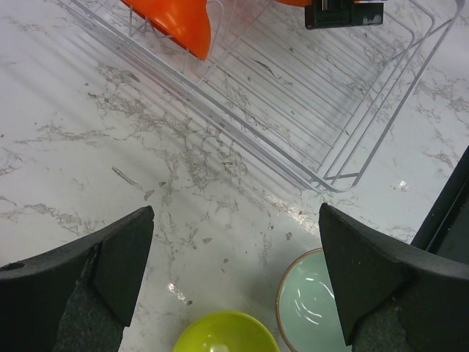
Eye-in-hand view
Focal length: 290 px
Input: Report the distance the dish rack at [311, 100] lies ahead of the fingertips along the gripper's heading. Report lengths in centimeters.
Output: around 26.7 centimeters
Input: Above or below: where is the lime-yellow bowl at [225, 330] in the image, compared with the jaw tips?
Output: below
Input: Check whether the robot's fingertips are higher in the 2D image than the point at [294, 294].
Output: yes
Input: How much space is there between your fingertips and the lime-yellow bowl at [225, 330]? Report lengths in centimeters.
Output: around 21.8 centimeters
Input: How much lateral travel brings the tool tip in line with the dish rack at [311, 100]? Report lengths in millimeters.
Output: right by 107 millimeters
